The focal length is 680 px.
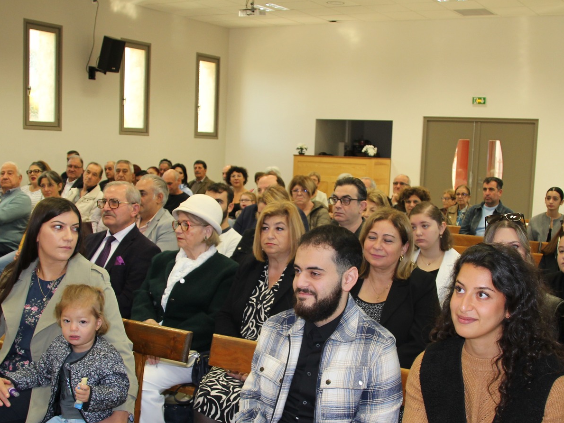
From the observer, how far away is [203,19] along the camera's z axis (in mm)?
14715

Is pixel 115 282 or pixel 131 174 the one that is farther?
pixel 131 174

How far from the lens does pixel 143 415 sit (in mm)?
3328

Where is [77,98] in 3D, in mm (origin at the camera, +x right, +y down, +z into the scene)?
(-3645, -1995, 12508)

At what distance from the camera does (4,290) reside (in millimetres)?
2946

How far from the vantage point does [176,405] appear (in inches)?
139

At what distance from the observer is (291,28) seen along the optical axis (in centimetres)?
1491

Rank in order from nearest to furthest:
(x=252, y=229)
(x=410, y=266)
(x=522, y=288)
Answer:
(x=522, y=288), (x=410, y=266), (x=252, y=229)

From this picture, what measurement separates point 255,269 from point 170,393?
2.48 ft

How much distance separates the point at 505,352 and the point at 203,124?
13.8 metres

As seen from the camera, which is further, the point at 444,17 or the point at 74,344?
the point at 444,17

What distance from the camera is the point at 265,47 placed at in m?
15.3

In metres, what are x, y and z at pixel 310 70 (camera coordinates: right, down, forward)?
(0.62, -2.99, 14.73)

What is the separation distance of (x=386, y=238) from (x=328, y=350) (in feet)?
3.38

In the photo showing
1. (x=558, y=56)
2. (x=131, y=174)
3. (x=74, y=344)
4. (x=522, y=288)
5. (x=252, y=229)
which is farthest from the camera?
(x=558, y=56)

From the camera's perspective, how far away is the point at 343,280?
2.36 metres

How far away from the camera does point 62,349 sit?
2.70 m

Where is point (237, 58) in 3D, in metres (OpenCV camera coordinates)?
(-0.98, -3.42, 15.61)

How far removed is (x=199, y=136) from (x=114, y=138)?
7.72ft

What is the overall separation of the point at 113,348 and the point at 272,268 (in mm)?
998

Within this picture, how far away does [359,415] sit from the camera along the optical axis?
86.7 inches

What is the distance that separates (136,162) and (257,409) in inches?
465

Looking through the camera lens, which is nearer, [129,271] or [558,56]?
[129,271]
